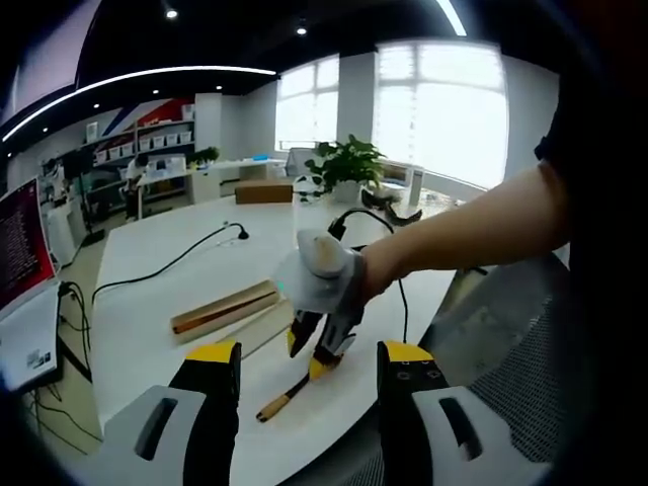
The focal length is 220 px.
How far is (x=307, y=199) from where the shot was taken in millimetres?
1026

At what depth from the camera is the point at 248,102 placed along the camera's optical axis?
15.144ft

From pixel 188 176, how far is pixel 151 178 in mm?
605

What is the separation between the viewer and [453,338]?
29.9cm

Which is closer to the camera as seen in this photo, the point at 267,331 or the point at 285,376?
the point at 285,376

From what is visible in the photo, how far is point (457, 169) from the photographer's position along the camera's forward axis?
184.6 centimetres

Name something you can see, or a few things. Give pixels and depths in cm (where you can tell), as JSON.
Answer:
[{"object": "black cable", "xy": [172, 263]}, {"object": "potted plant", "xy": [349, 162], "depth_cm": 102.8}]

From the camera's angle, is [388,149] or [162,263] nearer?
[162,263]

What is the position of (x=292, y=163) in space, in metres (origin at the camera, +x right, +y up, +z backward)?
(-0.313, 1.136, -2.823)

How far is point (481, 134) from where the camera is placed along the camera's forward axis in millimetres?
1480

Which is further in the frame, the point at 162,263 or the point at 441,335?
the point at 162,263

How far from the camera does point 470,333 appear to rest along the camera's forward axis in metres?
0.269

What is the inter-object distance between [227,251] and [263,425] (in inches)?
19.55

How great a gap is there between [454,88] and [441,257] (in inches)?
101.61

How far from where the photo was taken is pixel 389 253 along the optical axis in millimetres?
218

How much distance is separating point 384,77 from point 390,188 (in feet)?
6.950

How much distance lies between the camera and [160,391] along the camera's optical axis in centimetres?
4.9

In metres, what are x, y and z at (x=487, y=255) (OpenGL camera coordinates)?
(0.168, -0.010, -0.158)
